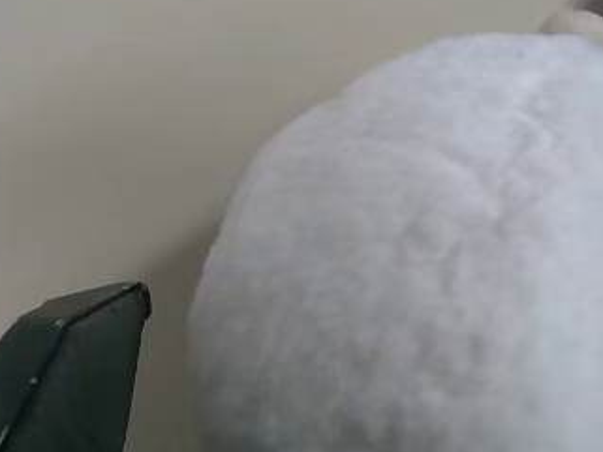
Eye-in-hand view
**I need the actual distance from the spot at pixel (540,306) to the spot at pixel (491,278), not the on-screen one.**
About 0.5 centimeters.

**How far is the spot at pixel (583,30) from where the picture was taken?**
About 11.2 centimeters.

**How much distance separates the camera from the spot at pixel (455,332)?**
About 6.7 centimeters.

**The spot at pixel (455,332) is how far from the spot at pixel (290,332)?**
About 1.6 centimeters.

